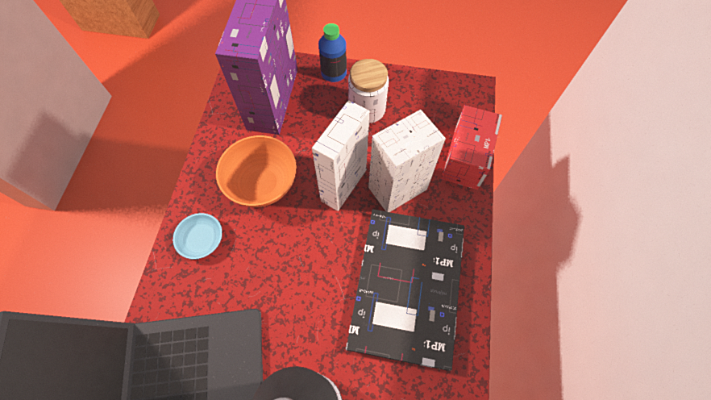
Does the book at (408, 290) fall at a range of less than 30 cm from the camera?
no

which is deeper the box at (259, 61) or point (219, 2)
point (219, 2)

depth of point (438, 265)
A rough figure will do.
about 70 cm

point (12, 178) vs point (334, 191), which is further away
point (12, 178)

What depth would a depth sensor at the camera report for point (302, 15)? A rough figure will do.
about 215 cm

